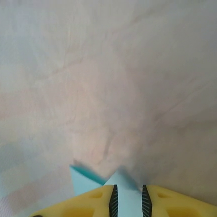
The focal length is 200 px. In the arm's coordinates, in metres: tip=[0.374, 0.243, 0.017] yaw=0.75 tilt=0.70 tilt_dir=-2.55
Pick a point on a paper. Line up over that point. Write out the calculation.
Paper: pixel (83, 180)
Spot straight below the gripper: (137, 187)
Offset right in the picture ≈ -0.046 m
Offset up in the picture ≈ -0.017 m, ignoring height (the point only appears above the landing spot because of the viewpoint)
Picture right, in the arm's axes = (cos(yaw), sin(yaw)) = (cos(0.75), sin(0.75)) = (0.732, 0.682)
Picture up, in the arm's axes = (-sin(yaw), cos(yaw)) = (-0.682, 0.732)
Move = offset right × picture right + offset up × picture up = -0.046 × (0.732, 0.682) + (-0.017) × (-0.682, 0.732) = (-0.022, -0.044) m
Goal = tip + move = (0.374, 0.243) + (-0.022, -0.044) = (0.352, 0.199) m
Distance to move = √((-0.022)² + (-0.044)²) = 0.049 m
Lined up already (within 0.02 m)? 0.049 ≥ 0.02, so no
